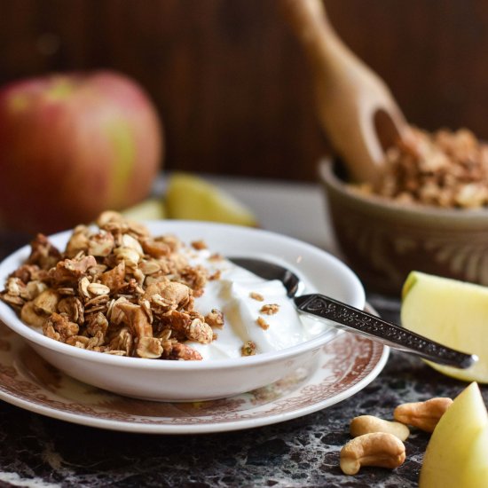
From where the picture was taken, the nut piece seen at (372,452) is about 47.4 cm away.
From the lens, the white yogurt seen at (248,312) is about 49.2 cm away.
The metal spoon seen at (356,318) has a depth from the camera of 49.6 cm.
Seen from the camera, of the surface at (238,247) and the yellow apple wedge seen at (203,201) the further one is the yellow apple wedge seen at (203,201).
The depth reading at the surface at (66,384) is 50.4 cm.
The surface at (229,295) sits 50.4 cm from the camera.
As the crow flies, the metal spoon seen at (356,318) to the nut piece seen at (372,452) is 5.5 cm.
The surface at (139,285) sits 50.3 cm from the camera.
